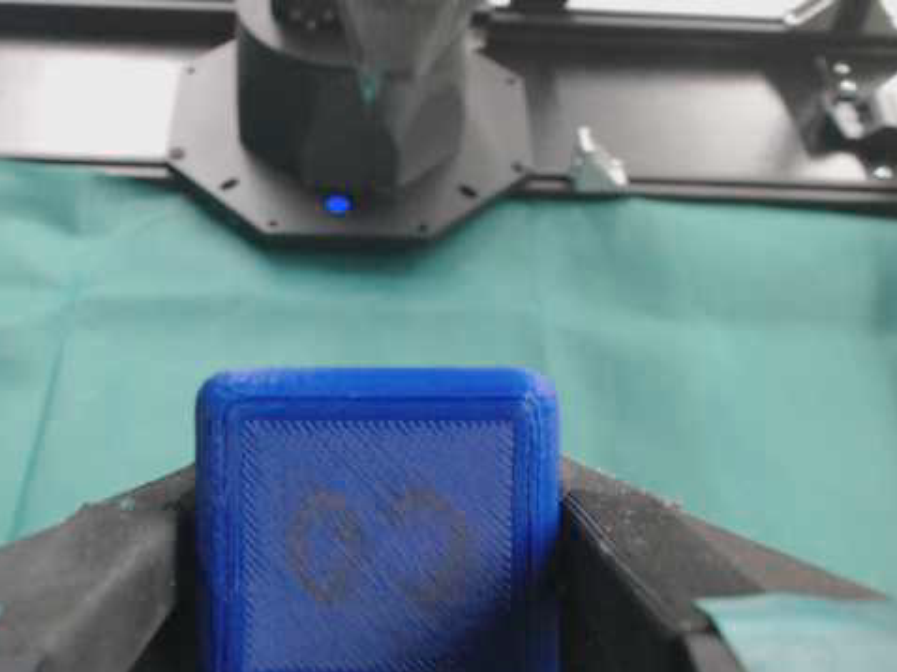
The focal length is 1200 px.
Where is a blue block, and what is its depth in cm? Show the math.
Pixel: (378, 505)
Endpoints: (199, 541), (552, 541)
Span in the image = 552 − 199 = 353 px
True span ≈ 4.3 cm
Depth = focal length × true span ÷ span in the image = 1200 × 4.3 ÷ 353 = 14.6 cm
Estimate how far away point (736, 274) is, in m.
0.633
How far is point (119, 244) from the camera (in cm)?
63.4
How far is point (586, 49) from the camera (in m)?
0.770
